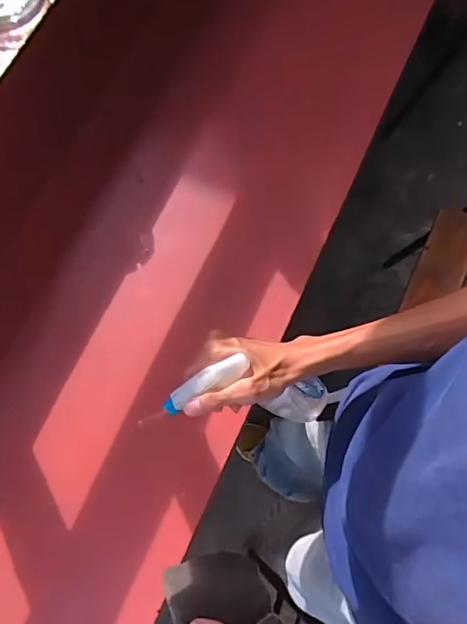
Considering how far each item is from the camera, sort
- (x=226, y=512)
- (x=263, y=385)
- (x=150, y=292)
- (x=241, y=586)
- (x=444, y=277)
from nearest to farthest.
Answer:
(x=263, y=385), (x=241, y=586), (x=150, y=292), (x=444, y=277), (x=226, y=512)

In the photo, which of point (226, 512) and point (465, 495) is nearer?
point (465, 495)

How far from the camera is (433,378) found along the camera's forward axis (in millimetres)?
356

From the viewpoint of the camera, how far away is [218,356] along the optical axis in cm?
43.6

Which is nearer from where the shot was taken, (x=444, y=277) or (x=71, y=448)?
(x=71, y=448)

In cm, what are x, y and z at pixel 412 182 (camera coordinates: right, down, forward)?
(57.4, -41.3, 158.1)

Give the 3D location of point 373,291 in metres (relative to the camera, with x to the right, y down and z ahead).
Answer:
(0.410, -0.056, 1.421)

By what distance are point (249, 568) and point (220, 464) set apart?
168 mm

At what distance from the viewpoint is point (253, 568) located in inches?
19.56

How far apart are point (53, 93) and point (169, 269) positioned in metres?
0.348

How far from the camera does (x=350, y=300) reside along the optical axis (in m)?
1.427

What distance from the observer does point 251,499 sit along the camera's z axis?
1344mm

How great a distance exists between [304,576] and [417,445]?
44.1cm

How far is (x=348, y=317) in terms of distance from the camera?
1.409 metres

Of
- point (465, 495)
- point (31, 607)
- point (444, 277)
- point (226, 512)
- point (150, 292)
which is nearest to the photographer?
point (465, 495)

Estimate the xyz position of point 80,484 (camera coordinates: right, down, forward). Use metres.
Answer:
(-0.222, 0.250, 0.648)

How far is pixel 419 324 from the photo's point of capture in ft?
1.401

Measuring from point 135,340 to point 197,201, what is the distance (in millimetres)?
248

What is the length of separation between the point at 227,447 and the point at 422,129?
1.288m

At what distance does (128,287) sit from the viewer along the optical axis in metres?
0.727

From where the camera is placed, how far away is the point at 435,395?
0.337 metres

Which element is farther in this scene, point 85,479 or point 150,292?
point 150,292
